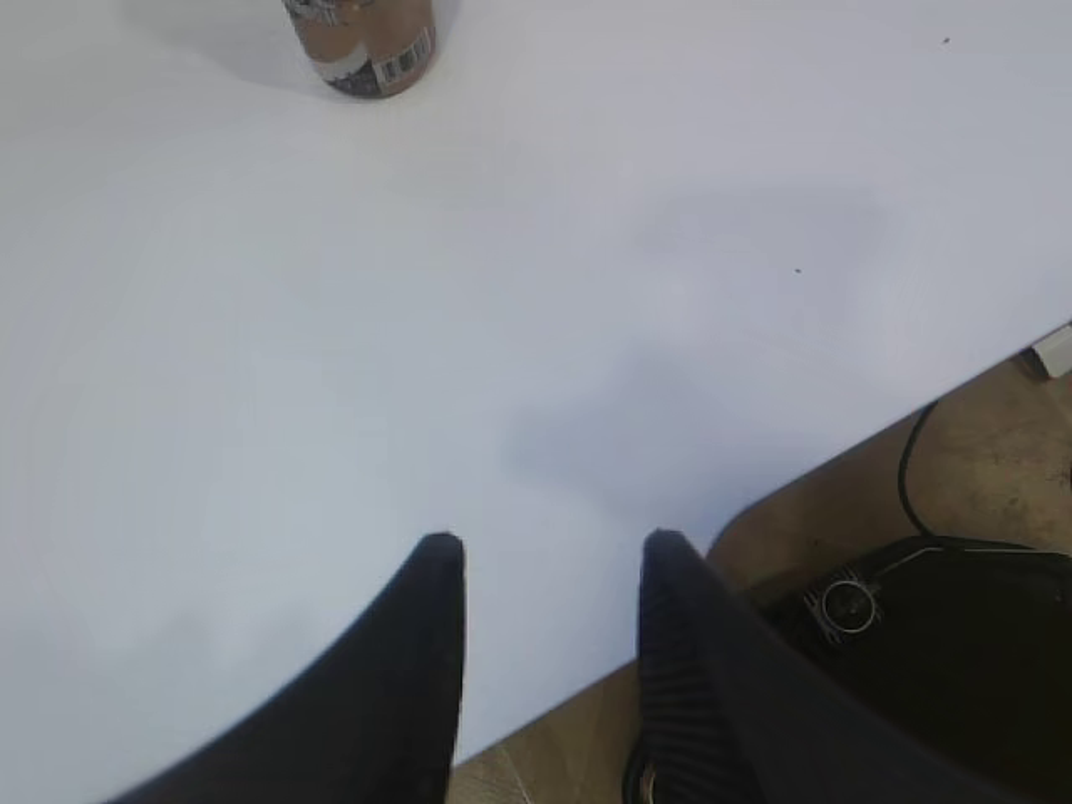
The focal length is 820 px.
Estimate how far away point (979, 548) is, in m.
1.01
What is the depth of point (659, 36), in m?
0.37
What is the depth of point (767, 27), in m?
0.37
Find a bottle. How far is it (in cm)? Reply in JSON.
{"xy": [371, 49], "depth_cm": 33.6}
